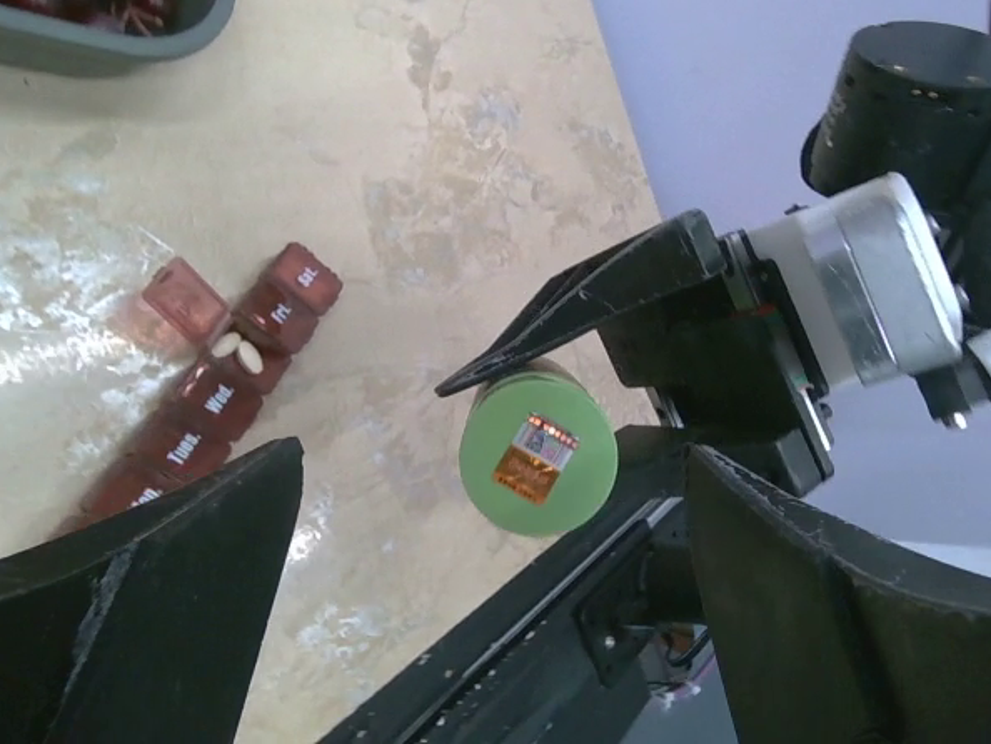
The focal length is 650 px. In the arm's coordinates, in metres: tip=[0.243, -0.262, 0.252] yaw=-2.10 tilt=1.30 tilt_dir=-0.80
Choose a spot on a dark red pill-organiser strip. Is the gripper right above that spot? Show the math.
Dark red pill-organiser strip: pixel (182, 444)
Where the gripper would land: (155, 520)
Error right in the picture ≈ -0.002 m
Error up in the picture ≈ 0.033 m
Picture right, in the arm's axes = (cos(yaw), sin(yaw)) = (cos(-2.10), sin(-2.10)) = (-0.505, -0.863)
Picture up, in the arm's axes = (-sin(yaw), cos(yaw)) = (0.863, -0.505)
Move = error right * picture right + error up * picture up = -0.002 * (-0.505, -0.863) + 0.033 * (0.863, -0.505) = (0.029, -0.015) m
Goal = tip + move = (0.243, -0.262) + (0.029, -0.015) = (0.272, -0.277) m
Length of the move = sqrt(0.029^2 + (-0.015)^2) = 0.033 m
Lined up (within 0.02 m)? 0.033 >= 0.02, so no
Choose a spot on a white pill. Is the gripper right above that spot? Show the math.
White pill: pixel (249, 356)
Where the gripper would land: (155, 520)
Error right in the picture ≈ 0.028 m
Error up in the picture ≈ 0.087 m
Picture right, in the arm's axes = (cos(yaw), sin(yaw)) = (cos(-2.10), sin(-2.10)) = (-0.505, -0.863)
Picture up, in the arm's axes = (-sin(yaw), cos(yaw)) = (0.863, -0.505)
Move = error right * picture right + error up * picture up = 0.028 * (-0.505, -0.863) + 0.087 * (0.863, -0.505) = (0.061, -0.068) m
Goal = tip + move = (0.243, -0.262) + (0.061, -0.068) = (0.304, -0.330) m
Length of the move = sqrt(0.061^2 + (-0.068)^2) = 0.091 m
Lined up (within 0.02 m)? 0.091 >= 0.02, so no
